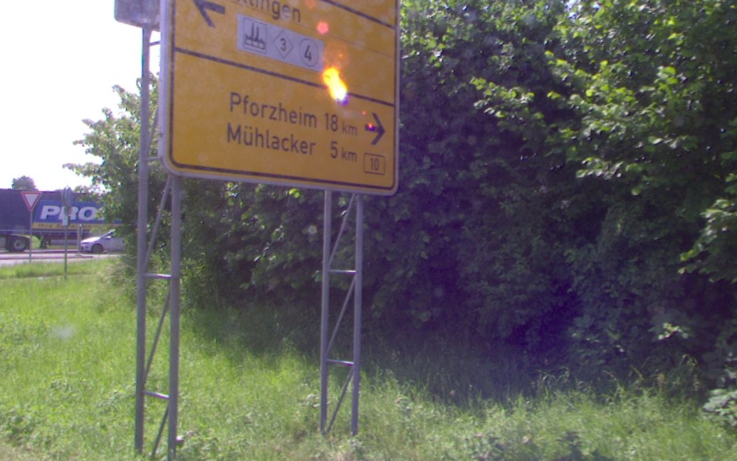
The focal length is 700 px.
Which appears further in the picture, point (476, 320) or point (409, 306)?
point (409, 306)

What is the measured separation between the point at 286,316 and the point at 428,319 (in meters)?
3.16

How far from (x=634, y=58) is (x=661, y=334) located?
104 inches

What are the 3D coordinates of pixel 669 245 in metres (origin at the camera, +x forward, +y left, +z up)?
(7.08, -3.14, -0.15)

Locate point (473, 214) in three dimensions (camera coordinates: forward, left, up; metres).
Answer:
(9.25, -1.41, 0.20)

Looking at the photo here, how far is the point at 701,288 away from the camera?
24.0ft

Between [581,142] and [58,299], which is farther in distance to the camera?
[58,299]

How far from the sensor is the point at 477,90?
349 inches

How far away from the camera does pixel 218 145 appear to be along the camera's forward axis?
199 inches

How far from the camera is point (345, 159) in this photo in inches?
239

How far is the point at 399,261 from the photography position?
28.3 feet

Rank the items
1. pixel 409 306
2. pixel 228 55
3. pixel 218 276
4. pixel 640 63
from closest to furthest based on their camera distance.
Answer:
pixel 228 55 → pixel 640 63 → pixel 409 306 → pixel 218 276

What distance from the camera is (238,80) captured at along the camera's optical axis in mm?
5176

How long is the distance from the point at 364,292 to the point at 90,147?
8551mm

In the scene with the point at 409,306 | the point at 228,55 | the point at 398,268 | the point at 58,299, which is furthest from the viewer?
the point at 58,299

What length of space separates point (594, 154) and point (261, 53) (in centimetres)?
392

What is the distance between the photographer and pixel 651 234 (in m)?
7.26

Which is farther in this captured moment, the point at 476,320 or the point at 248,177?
the point at 476,320

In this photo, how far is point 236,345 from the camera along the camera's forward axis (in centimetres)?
981

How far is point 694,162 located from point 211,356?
20.3 ft

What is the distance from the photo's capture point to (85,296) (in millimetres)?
15489

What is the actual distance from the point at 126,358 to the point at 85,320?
2479 mm

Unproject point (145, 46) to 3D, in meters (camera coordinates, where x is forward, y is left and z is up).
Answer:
(5.14, 1.59, 1.27)
